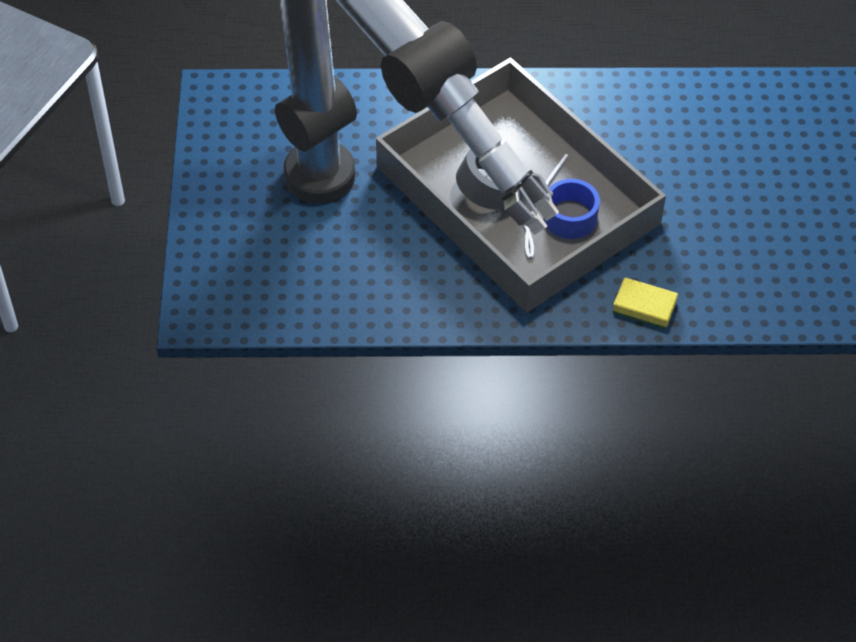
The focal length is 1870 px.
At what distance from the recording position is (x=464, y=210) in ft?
10.412

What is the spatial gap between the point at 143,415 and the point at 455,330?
905 millimetres

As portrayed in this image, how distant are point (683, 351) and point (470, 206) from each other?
1.461 feet

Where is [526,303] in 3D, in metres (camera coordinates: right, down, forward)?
(0.161, -0.028, 3.033)

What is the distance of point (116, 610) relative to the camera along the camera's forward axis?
3.431m

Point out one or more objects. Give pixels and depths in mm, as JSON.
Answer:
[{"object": "sponge", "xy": [645, 303], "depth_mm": 3032}]

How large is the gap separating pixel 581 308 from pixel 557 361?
2.331ft

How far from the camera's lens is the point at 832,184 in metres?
3.215

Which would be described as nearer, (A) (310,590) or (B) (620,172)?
(B) (620,172)

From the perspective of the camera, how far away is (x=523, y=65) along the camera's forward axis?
4236 mm

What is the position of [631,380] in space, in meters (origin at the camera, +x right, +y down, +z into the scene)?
(0.408, 0.119, 3.735)

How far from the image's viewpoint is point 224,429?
3662mm

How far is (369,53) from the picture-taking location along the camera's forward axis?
4253mm

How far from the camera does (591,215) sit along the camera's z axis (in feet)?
10.194

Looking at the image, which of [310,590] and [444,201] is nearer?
[444,201]

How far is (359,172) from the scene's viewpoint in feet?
10.581

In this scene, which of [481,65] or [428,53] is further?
[481,65]

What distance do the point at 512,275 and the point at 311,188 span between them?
0.391 metres
